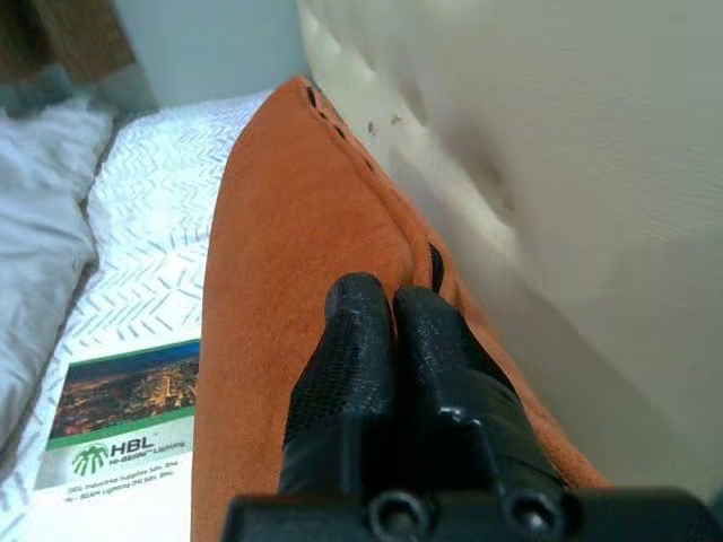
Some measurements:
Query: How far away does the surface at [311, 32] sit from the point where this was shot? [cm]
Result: The camera is 84.7 cm from the surface at [311, 32].
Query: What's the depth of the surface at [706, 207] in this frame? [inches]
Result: Looks like 7.0 in.
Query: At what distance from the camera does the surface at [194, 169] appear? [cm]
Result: Roughly 76.6 cm from the viewpoint.
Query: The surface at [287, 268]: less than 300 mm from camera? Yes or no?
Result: yes
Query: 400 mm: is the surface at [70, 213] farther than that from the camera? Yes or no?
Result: yes
